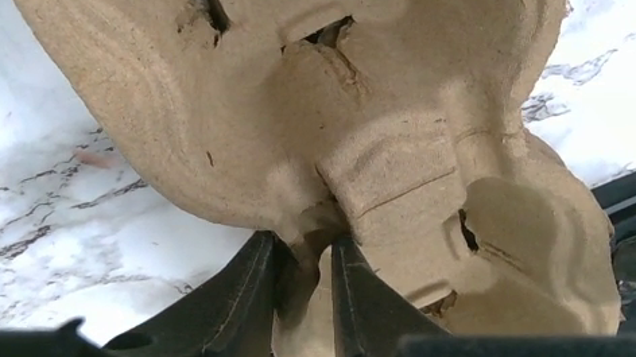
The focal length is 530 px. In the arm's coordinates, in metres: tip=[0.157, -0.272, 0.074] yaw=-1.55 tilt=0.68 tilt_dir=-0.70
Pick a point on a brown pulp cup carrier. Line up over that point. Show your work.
Brown pulp cup carrier: pixel (284, 23)
Spot straight below the gripper: (304, 244)
Offset right in the picture: about 0.005 m (measured parallel to the ground, though from here the point appears left of the landing spot)
Offset up in the picture: about 0.058 m
Picture right, in the arm's axes = (cos(yaw), sin(yaw)) = (cos(-1.55), sin(-1.55)) = (0.021, -1.000)
Picture up, in the arm's axes = (-sin(yaw), cos(yaw)) = (1.000, 0.021)
Move = offset right * picture right + offset up * picture up = 0.005 * (0.021, -1.000) + 0.058 * (1.000, 0.021) = (0.058, -0.004) m
Goal = tip + move = (0.157, -0.272) + (0.058, -0.004) = (0.215, -0.276) m
Distance to move = sqrt(0.058^2 + (-0.004)^2) = 0.058 m
Lined up before the move (within 0.02 m)? 0.058 >= 0.02, so no
